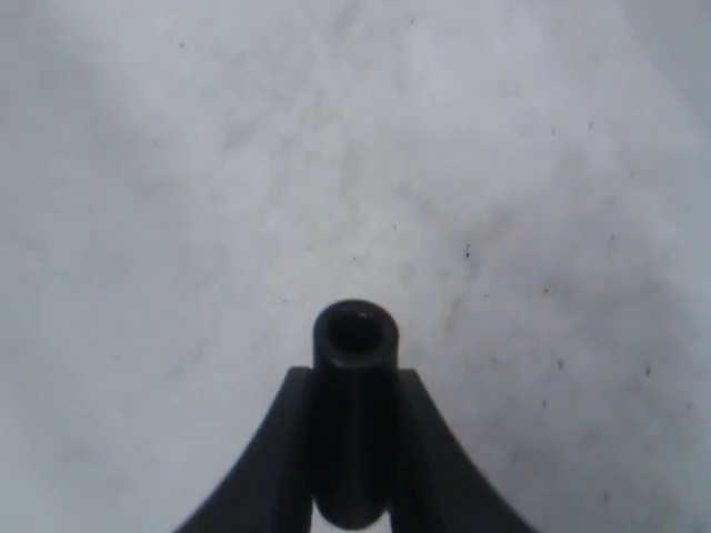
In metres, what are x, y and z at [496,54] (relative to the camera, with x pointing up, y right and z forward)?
(0.066, 0.047, 0.192)

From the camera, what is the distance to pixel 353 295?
206 millimetres

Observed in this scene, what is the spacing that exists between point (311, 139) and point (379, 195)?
3.3cm

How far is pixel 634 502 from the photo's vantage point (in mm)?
201

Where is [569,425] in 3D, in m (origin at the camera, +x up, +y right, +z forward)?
(-0.067, 0.076, 0.203)

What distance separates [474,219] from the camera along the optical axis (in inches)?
7.80

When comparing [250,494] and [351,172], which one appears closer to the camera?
[250,494]

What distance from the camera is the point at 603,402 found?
20.1 centimetres

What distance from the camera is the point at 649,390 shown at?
7.81 inches

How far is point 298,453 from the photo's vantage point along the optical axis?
0.277 ft

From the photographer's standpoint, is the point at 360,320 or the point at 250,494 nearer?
the point at 250,494

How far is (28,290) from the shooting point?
224 millimetres

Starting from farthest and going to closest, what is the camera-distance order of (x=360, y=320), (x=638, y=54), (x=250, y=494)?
(x=638, y=54)
(x=360, y=320)
(x=250, y=494)

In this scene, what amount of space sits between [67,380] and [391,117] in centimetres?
16.9

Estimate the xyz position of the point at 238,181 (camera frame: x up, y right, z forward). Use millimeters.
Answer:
(24, -47, 211)

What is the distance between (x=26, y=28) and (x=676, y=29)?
9.24 inches

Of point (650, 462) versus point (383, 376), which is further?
point (650, 462)

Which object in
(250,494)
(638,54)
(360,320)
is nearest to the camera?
(250,494)

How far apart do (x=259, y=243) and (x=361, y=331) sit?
0.117 m

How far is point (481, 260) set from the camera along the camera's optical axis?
0.199 meters

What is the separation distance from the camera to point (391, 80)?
19.8 cm
